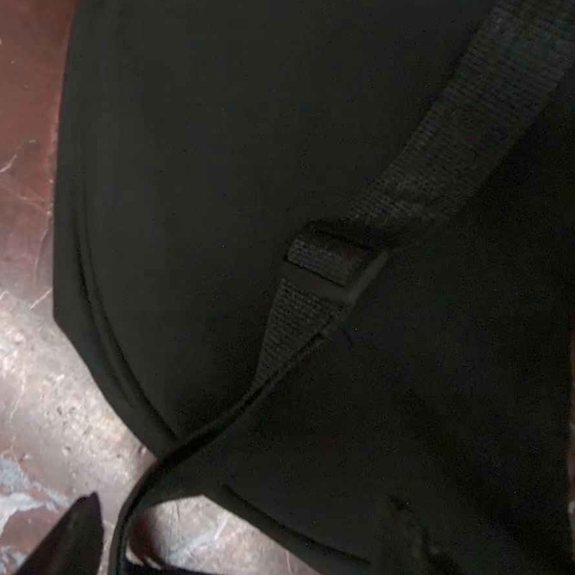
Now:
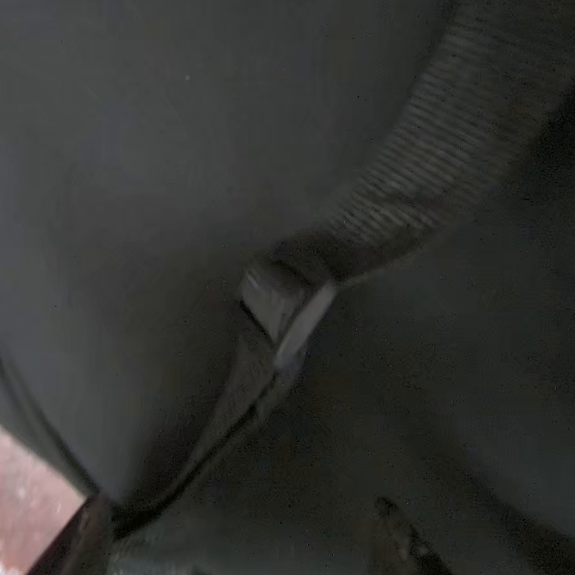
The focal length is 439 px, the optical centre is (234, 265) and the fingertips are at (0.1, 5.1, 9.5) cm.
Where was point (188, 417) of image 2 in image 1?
[230, 356]
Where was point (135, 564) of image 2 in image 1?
[165, 494]
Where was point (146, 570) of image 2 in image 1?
[173, 496]
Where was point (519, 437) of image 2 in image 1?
[472, 410]
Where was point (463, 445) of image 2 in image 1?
[430, 410]
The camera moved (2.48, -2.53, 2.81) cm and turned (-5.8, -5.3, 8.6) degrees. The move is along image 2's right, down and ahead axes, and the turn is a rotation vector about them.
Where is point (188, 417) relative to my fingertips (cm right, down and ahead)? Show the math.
Match in image 1: (230, 356)
Lens distortion: small
Without the rotation = (230, 356) rotated by (5.8, 5.3, -8.6) degrees = (281, 307)
Shift in y = 307 − 417 = -110 px
Pixels from centre = 307 − 265 = 42 px
Depth = (focal length × move down − pixels from centre × move ahead) ÷ shift = (439 × (-2.53) − 42 × 2.81) ÷ (-110) = (-1110.67 − 118.02) ÷ (-110) = -1228.69 ÷ (-110) = 11.2 cm
Right of the camera ≈ -1.2 cm
Down from the camera ≈ 3.6 cm
From the fingertips = (right, down, depth) − fingertips = (-1.2, 3.6, 11.2) − (0.1, 5.1, 9.5) = (-1.3, -1.5, 1.7) cm
If I closed now, would that point be between the fingertips? no
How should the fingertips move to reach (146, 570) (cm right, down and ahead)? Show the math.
Match in image 1: (173, 496)
Lens distortion: small
Without the rotation = (173, 496) rotated by (5.8, 5.3, -8.6) degrees = (246, 444)
Shift in y = 444 − 570 = -126 px
Pixels from centre = 444 − 265 = 179 px
Depth = (focal length × move down − pixels from centre × move ahead) ÷ shift = (439 × (-2.53) − 179 × 2.81) ÷ (-126) = (-1110.67 − 502.99) ÷ (-126) = -1613.66 ÷ (-126) = 12.8 cm
Right of the camera ≈ -2.6 cm
Down from the camera ≈ 8.3 cm
From the fingertips = (right, down, depth) − fingertips = (-2.6, 8.3, 12.8) − (0.1, 5.1, 9.5) = (-2.7, 3.2, 3.3) cm
If I closed now, would that point be between the fingertips? no
